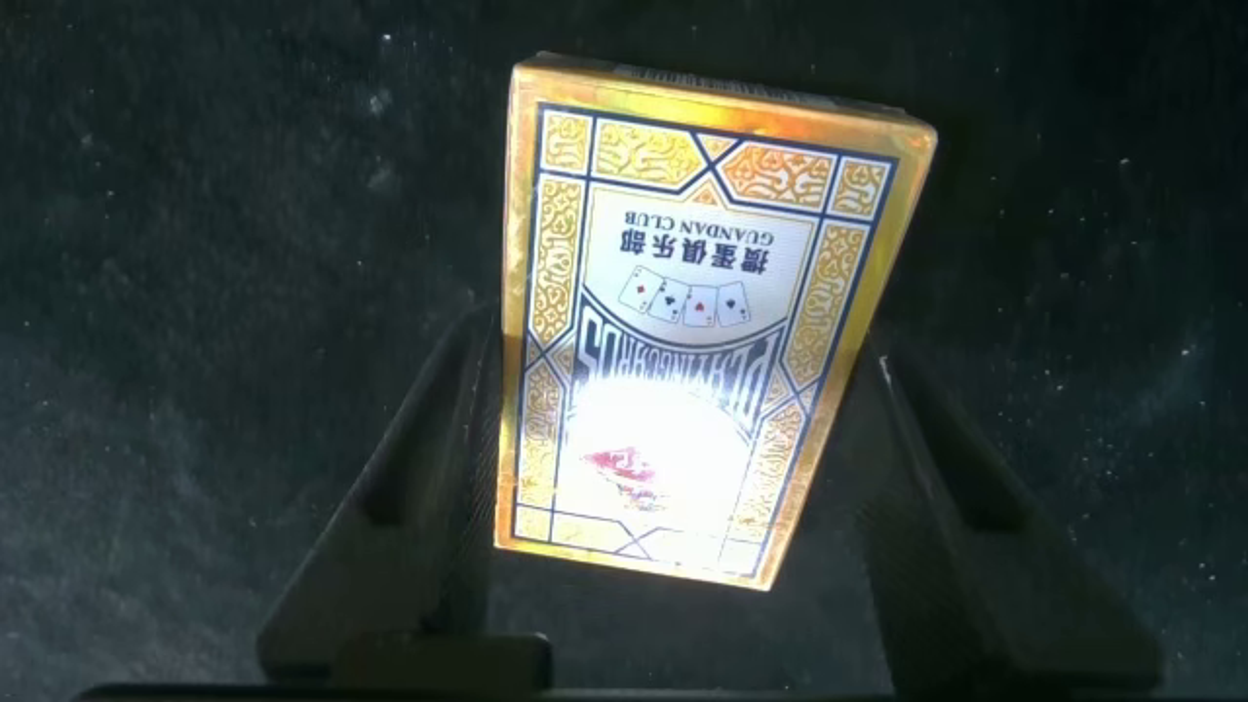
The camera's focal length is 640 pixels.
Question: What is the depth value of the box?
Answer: 100 millimetres

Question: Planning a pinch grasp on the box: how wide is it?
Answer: 63 millimetres

